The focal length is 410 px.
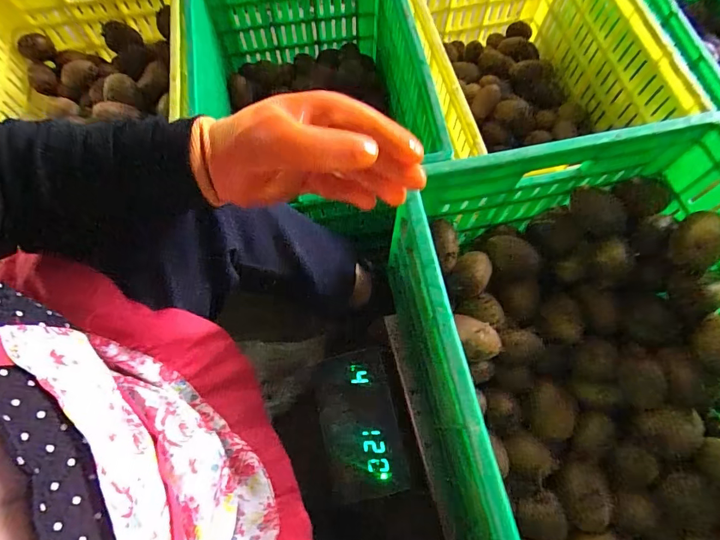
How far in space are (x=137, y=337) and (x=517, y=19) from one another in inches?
39.12

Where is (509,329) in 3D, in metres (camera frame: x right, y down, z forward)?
(0.174, 0.069, 0.478)

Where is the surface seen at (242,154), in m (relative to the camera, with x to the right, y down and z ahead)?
(-0.080, -0.078, 0.280)

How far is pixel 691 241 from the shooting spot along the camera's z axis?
41.8cm

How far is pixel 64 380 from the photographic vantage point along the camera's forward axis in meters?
0.239

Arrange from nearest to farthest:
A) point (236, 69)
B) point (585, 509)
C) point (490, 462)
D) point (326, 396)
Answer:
point (490, 462), point (585, 509), point (326, 396), point (236, 69)

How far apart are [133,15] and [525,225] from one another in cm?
76.7

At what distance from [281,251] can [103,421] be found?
0.918 feet

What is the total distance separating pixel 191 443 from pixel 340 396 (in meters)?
0.265

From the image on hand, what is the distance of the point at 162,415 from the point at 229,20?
73.9 cm

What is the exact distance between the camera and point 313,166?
278 millimetres

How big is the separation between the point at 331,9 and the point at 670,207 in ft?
2.274

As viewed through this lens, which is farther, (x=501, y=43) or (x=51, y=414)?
(x=501, y=43)

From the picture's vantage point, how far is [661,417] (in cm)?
45.3

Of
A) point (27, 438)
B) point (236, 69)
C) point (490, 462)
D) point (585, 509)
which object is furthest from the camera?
point (236, 69)

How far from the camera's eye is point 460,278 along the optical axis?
473 mm

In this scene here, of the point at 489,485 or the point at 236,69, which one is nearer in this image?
the point at 489,485

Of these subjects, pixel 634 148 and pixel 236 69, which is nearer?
pixel 634 148

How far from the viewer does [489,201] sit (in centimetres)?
47.8

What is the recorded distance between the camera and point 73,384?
0.243 m

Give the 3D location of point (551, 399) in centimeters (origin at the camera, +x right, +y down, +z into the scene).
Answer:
(23.0, 15.6, 49.6)

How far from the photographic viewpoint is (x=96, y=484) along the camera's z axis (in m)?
0.219

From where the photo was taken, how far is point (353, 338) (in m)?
0.640
